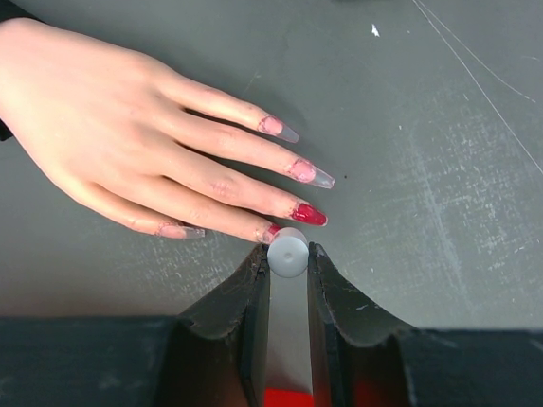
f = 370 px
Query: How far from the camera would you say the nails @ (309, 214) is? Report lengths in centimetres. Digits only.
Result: 19.9
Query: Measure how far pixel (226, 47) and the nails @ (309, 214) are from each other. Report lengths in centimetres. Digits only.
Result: 10.1
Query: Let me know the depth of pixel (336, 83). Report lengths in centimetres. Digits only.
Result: 19.7
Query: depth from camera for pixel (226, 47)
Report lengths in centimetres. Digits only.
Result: 20.1
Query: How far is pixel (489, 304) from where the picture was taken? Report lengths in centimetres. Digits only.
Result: 20.4
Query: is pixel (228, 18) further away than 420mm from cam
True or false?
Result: false
